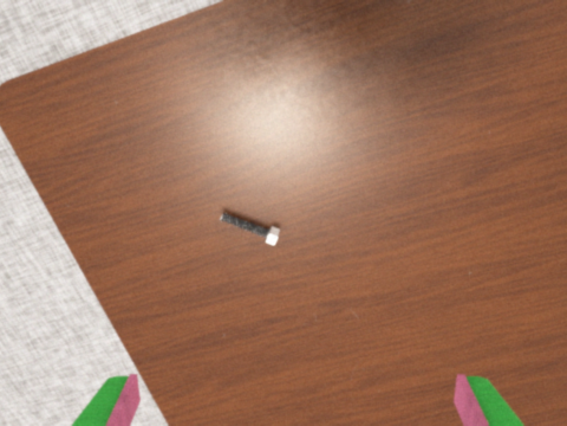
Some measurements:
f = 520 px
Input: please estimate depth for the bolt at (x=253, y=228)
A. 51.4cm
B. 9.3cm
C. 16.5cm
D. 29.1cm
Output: D.
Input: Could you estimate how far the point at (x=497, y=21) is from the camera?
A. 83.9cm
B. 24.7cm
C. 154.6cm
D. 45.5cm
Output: B.
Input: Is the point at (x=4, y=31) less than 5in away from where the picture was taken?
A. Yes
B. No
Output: B.
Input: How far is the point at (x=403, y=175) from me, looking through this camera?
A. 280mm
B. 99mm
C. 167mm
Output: A.
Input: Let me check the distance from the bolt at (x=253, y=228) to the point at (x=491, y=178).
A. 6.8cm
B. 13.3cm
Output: B.
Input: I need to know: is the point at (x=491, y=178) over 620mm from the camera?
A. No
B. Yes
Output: A.
